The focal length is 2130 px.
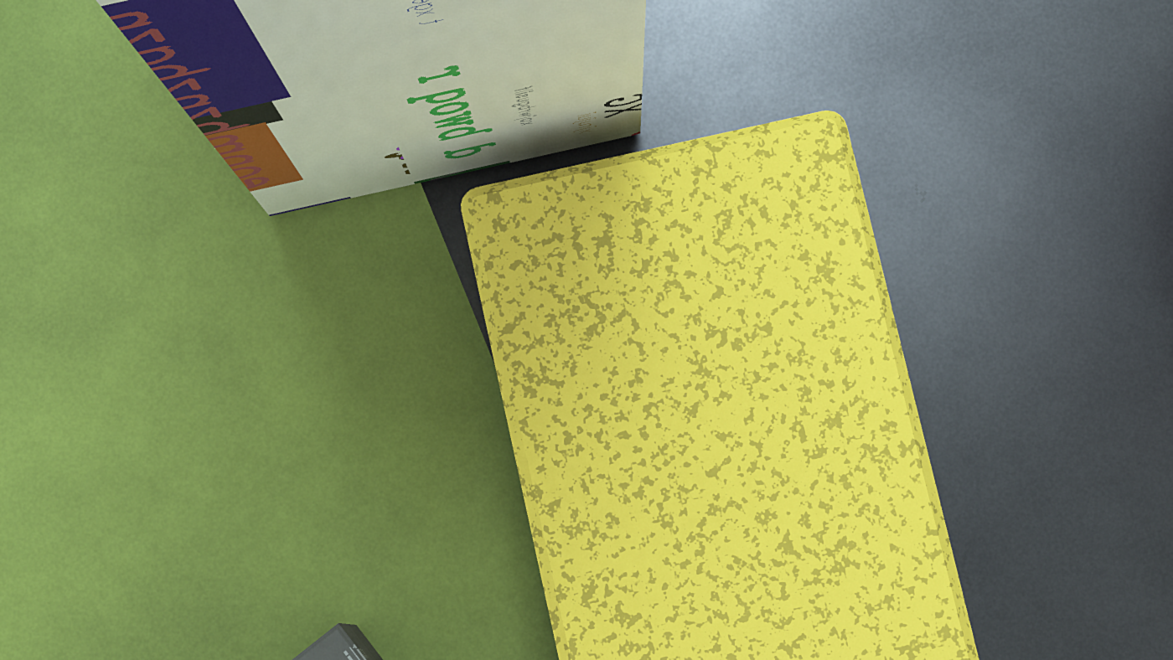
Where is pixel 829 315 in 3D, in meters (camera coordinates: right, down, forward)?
(0.042, -0.003, 0.368)

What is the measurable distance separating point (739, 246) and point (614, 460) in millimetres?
43

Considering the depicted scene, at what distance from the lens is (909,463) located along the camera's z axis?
364 mm

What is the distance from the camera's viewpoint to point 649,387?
36.7cm

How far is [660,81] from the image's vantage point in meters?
0.402

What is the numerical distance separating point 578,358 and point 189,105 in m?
0.086

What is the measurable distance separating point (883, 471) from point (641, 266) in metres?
0.055

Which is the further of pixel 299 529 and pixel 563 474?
pixel 299 529

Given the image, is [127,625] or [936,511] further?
[127,625]

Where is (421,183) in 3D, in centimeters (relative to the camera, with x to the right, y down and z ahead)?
(-3.1, -2.7, 40.0)

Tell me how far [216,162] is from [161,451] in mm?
55

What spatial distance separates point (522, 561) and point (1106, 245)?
123 mm

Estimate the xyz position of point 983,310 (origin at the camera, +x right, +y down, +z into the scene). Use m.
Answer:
(0.074, -0.004, 0.394)

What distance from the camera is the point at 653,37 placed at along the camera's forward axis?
0.403m

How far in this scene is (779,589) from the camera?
0.361m

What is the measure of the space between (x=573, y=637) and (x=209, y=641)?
2.80 inches

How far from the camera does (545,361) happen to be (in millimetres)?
368

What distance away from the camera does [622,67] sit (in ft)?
1.149

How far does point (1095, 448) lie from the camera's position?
39.0cm

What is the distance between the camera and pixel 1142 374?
392mm
